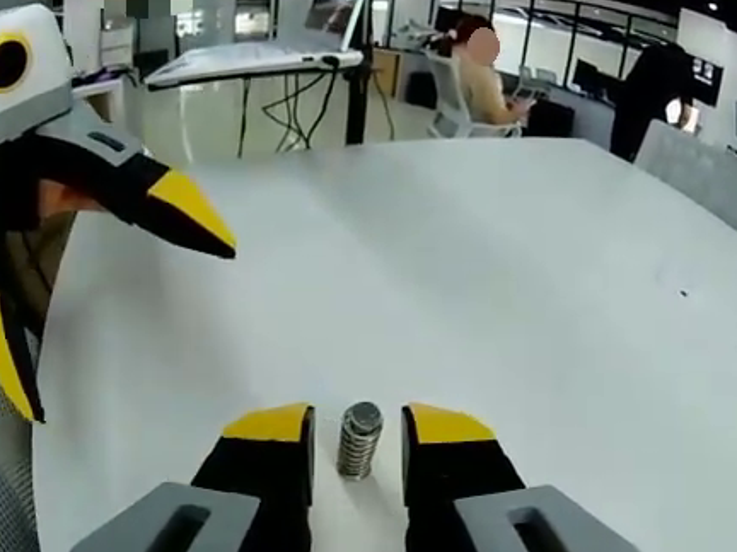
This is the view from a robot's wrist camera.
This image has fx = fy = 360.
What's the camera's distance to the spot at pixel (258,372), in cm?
20.5
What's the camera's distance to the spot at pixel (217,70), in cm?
34.5
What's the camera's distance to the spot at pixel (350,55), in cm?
37.6
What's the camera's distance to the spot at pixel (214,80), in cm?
35.0
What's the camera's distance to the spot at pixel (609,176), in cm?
65.1
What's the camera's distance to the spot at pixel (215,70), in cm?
34.4
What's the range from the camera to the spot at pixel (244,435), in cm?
8.6
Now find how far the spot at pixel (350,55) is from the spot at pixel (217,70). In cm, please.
16.1
